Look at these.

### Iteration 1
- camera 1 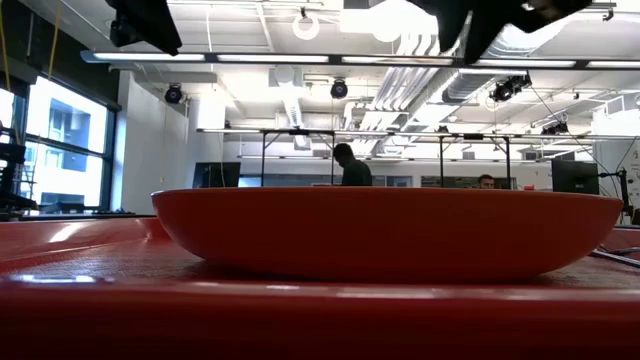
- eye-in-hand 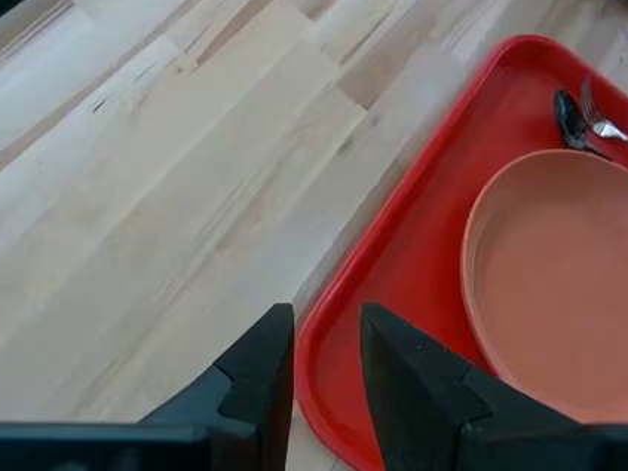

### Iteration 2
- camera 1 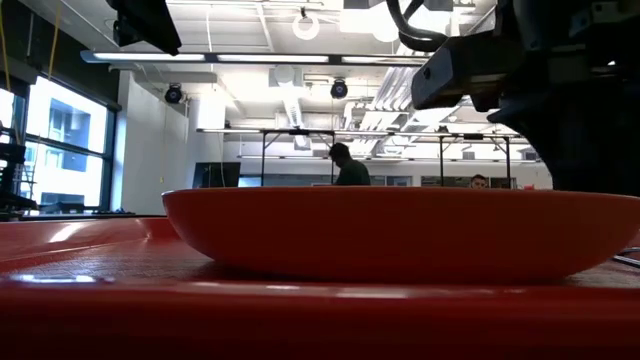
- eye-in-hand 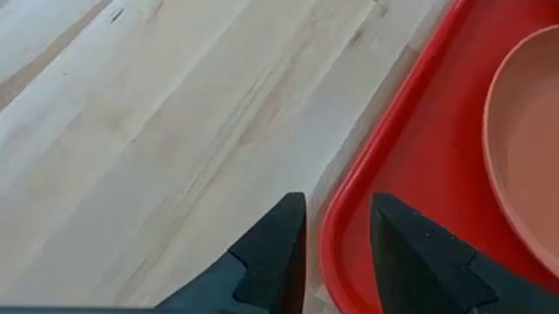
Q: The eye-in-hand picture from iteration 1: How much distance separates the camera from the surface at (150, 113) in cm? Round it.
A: About 38 centimeters.
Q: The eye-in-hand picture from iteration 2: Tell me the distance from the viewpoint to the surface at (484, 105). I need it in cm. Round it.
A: I'd say 37 centimeters.
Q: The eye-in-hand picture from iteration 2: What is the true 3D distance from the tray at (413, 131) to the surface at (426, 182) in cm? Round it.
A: It's about 5 centimeters.
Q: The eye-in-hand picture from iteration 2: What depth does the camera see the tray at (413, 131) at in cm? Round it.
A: It's roughly 39 centimeters from the lens.
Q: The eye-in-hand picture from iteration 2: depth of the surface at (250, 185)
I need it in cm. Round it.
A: Close to 36 centimeters.
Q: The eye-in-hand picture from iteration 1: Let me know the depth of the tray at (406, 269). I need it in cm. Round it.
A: I'd estimate 40 centimeters.
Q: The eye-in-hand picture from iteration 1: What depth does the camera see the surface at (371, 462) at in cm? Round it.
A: 33 centimeters or so.
